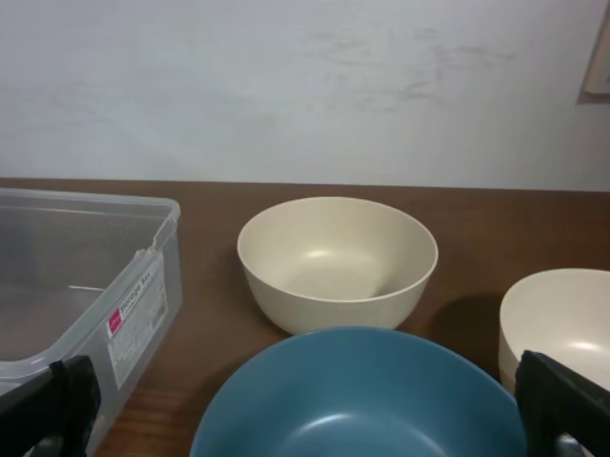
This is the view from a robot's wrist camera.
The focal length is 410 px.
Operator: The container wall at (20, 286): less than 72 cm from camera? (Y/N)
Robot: Y
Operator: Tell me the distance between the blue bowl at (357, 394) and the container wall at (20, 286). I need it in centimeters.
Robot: 34.6 cm
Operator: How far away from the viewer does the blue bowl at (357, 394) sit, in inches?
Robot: 10.4 in
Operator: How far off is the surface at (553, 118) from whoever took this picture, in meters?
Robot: 0.577 m
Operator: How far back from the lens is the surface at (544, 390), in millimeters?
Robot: 85 mm
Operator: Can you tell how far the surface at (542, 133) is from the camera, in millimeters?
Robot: 588 mm
